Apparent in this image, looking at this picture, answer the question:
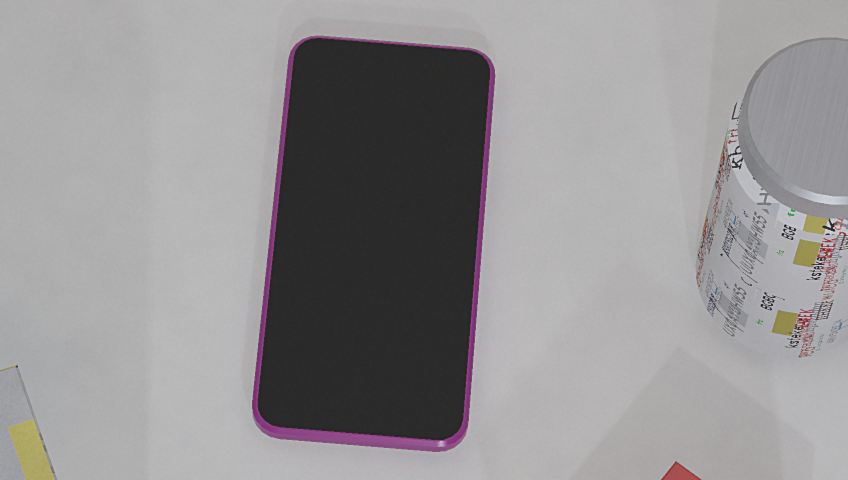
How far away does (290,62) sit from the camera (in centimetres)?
127.4

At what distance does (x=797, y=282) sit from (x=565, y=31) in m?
0.168

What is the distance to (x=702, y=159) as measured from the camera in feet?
4.169

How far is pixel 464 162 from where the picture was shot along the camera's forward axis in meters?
1.258

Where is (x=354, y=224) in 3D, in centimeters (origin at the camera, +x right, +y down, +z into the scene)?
(-2.5, -0.6, 124.7)

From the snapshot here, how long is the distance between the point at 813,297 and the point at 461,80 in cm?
17.0

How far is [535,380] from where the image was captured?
123.2cm

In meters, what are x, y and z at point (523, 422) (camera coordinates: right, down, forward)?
(0.036, 0.065, 1.226)

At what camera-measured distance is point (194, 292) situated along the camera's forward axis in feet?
4.078

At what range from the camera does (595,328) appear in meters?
1.241

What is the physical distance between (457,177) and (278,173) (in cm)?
6.6

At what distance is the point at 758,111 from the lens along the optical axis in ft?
3.712

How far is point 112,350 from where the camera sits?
1233 millimetres

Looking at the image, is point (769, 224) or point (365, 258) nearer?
point (769, 224)

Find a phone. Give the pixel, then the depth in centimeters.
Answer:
[375, 245], 124.4 centimeters

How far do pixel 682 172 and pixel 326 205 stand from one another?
13.3 centimetres
